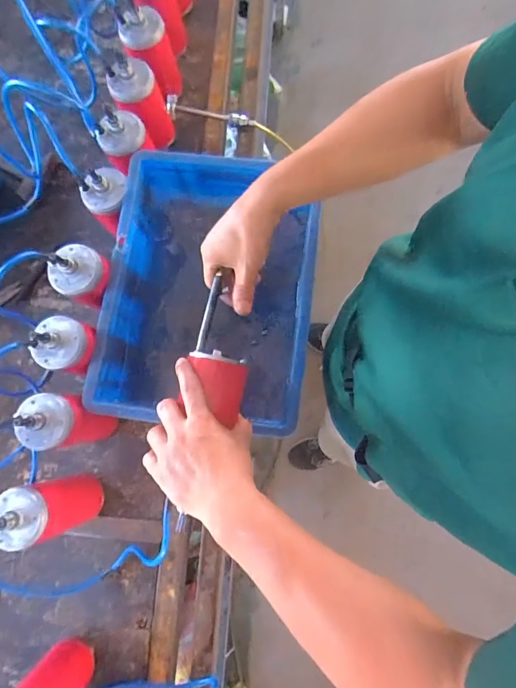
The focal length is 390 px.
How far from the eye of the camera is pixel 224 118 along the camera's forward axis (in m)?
0.744

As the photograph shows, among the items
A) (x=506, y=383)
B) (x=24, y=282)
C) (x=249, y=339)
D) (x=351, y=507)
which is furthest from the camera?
(x=351, y=507)

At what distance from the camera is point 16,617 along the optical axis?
0.630 m

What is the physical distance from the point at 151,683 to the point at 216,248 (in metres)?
0.654

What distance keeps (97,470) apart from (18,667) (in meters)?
0.313

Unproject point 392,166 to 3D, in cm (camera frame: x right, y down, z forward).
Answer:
(15.0, -19.9, 44.2)

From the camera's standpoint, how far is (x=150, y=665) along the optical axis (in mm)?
606

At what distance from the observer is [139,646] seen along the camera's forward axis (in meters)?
0.626

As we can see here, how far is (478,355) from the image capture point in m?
0.269

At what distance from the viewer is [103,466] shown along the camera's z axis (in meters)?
0.665

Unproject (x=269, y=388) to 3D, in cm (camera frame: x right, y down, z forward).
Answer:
(1.8, 6.9, 61.3)

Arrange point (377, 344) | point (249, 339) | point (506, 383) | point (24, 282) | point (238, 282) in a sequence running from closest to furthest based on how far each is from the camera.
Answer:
1. point (506, 383)
2. point (377, 344)
3. point (238, 282)
4. point (249, 339)
5. point (24, 282)

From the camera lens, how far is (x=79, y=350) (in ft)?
1.755

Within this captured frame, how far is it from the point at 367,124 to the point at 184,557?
67.9 cm

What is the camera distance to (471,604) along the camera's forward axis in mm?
1181

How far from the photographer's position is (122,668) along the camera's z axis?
612 mm

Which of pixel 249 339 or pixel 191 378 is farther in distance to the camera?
pixel 249 339

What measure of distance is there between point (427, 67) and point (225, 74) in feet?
1.681

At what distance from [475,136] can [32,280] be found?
735 millimetres

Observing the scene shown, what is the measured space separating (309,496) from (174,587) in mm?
807

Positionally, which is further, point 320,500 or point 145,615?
point 320,500

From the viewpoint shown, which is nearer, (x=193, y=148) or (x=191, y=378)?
(x=191, y=378)

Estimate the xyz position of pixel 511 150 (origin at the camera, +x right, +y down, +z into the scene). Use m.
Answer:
(0.181, -0.138, 0.282)
